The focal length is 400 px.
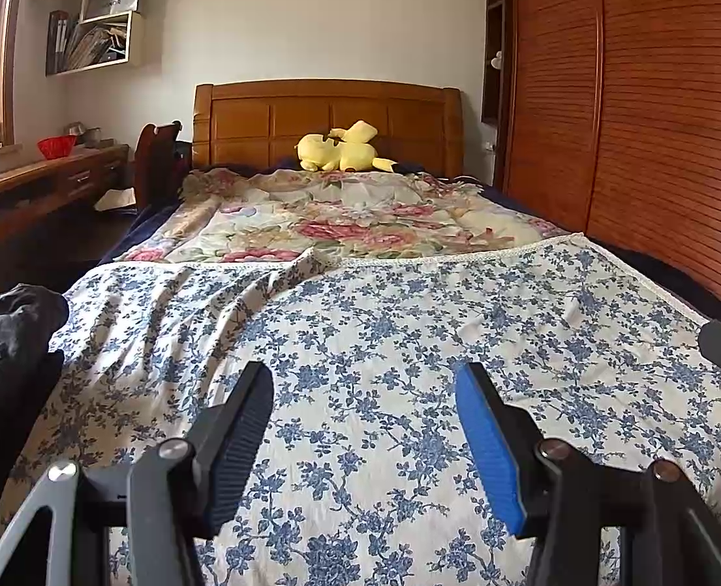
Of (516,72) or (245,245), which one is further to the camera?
(516,72)

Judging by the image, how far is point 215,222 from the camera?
1.259 meters

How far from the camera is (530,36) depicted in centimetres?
140.7

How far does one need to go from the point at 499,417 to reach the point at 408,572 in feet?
0.911

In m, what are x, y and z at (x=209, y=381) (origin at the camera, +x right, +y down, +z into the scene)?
(-0.213, 0.127, 0.531)

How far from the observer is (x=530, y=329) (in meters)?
0.688

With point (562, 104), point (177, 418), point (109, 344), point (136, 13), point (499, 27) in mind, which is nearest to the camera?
point (177, 418)

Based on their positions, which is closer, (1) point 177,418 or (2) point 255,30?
(1) point 177,418

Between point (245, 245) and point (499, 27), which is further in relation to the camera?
point (499, 27)

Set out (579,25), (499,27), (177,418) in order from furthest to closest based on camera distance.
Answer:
(499,27), (579,25), (177,418)

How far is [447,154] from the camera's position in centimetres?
206.5

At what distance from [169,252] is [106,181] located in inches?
42.34

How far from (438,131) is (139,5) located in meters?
1.801

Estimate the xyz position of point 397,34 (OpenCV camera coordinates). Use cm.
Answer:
(20.0, -140.9, 185.8)

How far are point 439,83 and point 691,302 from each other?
183.4cm

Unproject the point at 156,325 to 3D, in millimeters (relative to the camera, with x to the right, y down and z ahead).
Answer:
(-363, 62, 650)

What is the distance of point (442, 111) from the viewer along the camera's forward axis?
201.3cm

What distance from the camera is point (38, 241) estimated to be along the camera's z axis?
4.037 feet

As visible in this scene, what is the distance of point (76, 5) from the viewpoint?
1.296 meters

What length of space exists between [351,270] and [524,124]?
1244 millimetres

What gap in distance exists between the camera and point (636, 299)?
0.721m

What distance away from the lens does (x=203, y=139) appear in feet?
6.079

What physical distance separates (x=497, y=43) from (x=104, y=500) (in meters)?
2.422
